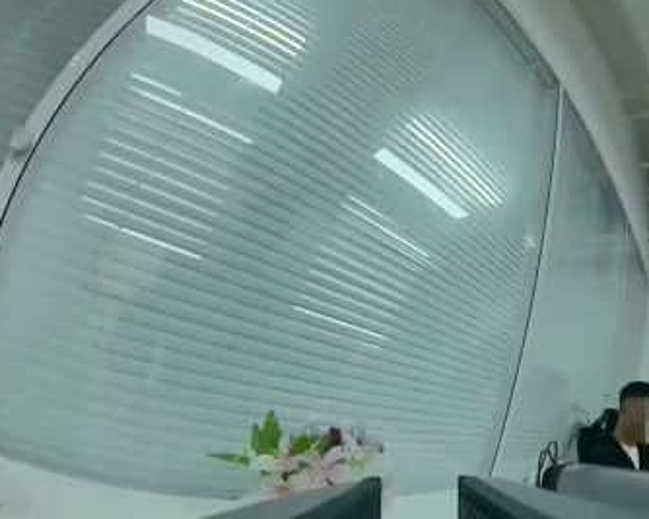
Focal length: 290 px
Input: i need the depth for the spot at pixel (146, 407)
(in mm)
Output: approximately 363mm
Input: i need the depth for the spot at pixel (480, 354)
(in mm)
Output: approximately 619mm
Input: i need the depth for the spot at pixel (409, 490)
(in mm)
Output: approximately 486mm
